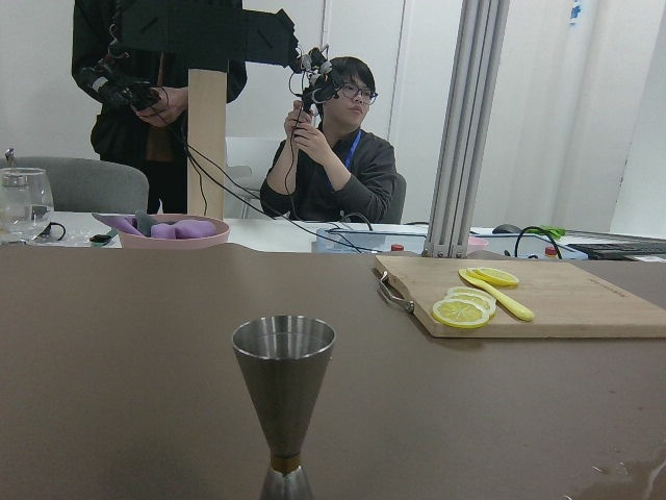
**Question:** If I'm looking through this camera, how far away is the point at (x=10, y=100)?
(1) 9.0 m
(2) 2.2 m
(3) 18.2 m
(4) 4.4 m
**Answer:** (2) 2.2 m

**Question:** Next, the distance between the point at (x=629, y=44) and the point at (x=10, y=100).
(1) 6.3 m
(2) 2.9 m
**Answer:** (2) 2.9 m

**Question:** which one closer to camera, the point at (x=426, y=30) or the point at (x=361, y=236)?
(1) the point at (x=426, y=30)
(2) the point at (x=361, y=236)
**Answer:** (2) the point at (x=361, y=236)

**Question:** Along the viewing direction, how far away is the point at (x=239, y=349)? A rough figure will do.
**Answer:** 0.2 m

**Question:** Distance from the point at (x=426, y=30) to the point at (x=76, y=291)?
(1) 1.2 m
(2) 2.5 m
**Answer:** (2) 2.5 m

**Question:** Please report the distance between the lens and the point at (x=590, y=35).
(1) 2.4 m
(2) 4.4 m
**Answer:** (1) 2.4 m

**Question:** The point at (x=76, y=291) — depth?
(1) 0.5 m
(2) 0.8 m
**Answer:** (1) 0.5 m

